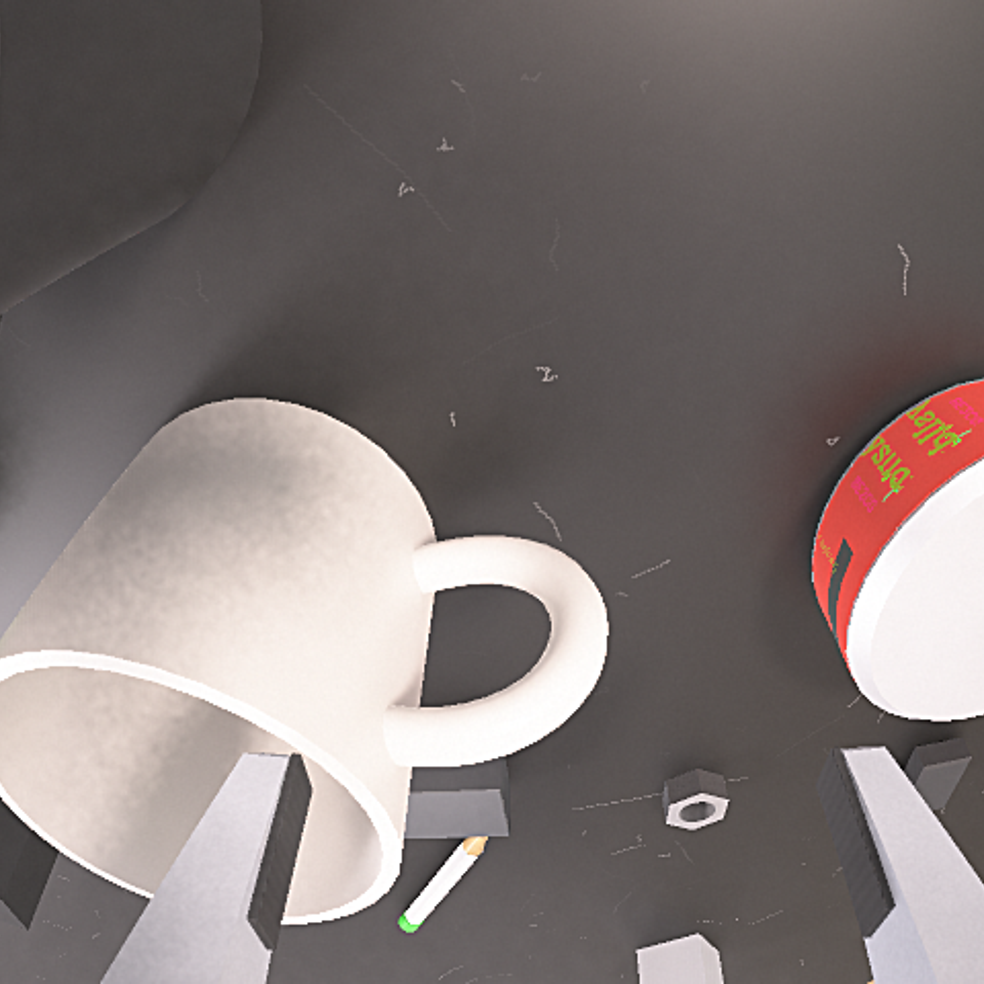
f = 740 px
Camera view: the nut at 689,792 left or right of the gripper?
right
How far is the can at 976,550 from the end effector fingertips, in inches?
3.7 in
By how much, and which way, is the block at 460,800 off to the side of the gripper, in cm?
2.6 cm left
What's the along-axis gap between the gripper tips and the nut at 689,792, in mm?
67 mm
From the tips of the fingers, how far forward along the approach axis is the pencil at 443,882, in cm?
6.8 cm
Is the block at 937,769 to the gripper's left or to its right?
right
